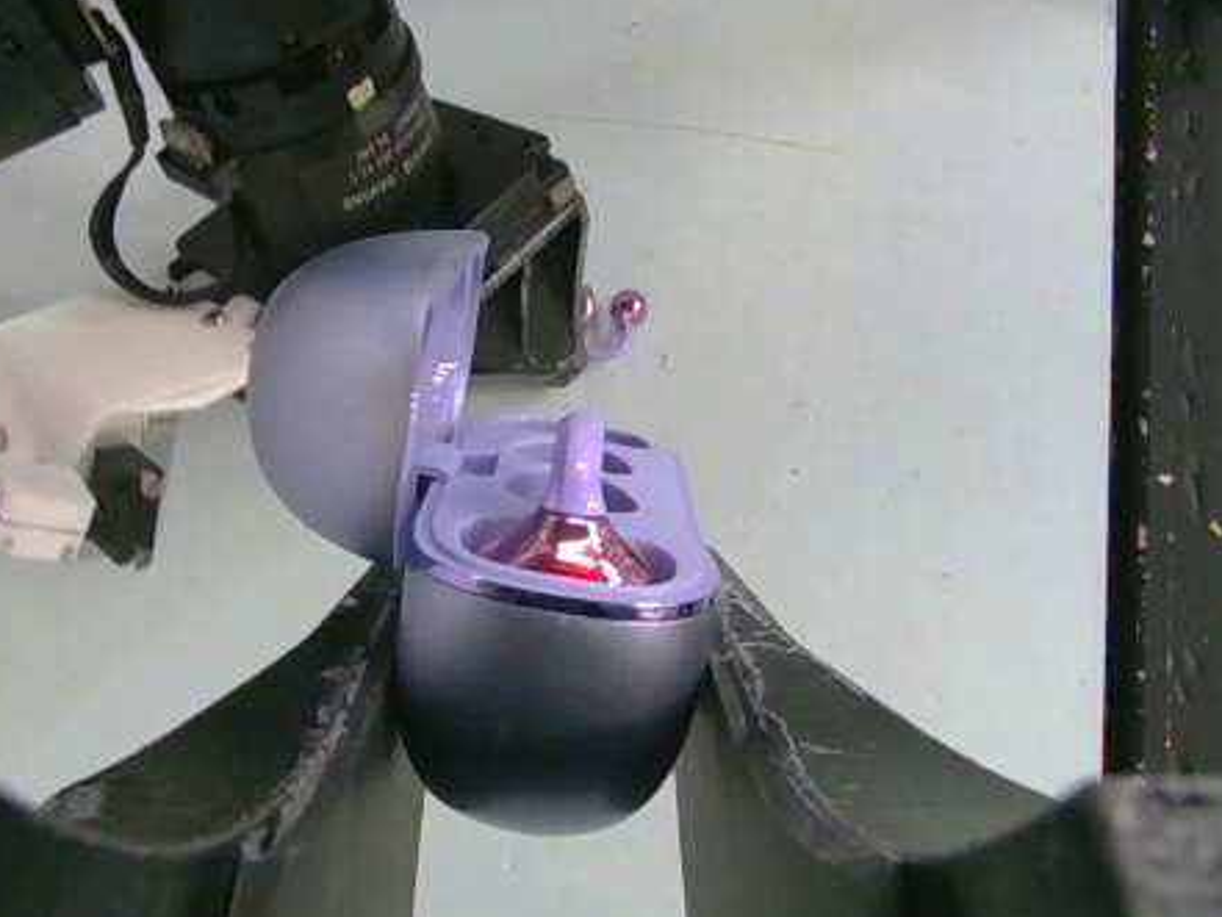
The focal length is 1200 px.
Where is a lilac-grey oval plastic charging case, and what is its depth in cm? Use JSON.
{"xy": [544, 663], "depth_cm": 9.9}
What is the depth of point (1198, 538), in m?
0.370
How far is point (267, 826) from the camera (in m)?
0.068
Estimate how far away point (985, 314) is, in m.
0.399
